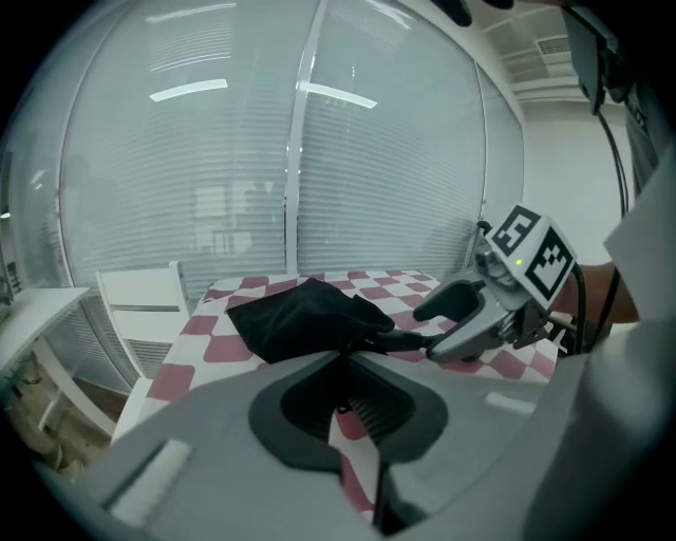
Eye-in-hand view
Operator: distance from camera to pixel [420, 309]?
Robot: 0.206 metres
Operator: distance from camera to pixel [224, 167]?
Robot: 0.345 metres
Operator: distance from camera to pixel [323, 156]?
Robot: 0.436 metres
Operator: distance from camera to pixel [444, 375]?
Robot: 0.060 metres
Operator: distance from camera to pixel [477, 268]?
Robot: 0.165 metres
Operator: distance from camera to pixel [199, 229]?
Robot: 0.375 metres
